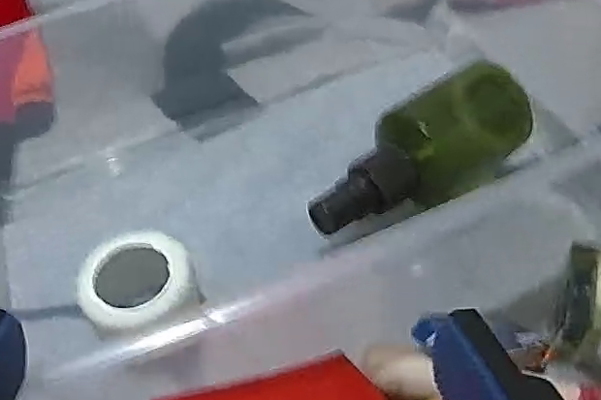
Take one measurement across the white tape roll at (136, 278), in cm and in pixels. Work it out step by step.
True size ~ 3.8 cm
Edge pixels: (78, 297), (190, 265)
Apparent size = sqrt((190 - 78)**2 + (297 - 265)**2) = 116 px
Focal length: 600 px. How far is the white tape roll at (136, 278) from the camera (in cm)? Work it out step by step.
Depth = focal length * true size / apparent size = 600 * 3.8 / 116 = 19.7 cm
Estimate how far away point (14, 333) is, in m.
0.10
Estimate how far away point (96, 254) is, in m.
0.20
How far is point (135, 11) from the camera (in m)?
0.24
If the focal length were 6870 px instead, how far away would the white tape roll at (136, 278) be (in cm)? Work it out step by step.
Depth = focal length * true size / apparent size = 6870 * 3.8 / 116 = 225.1 cm
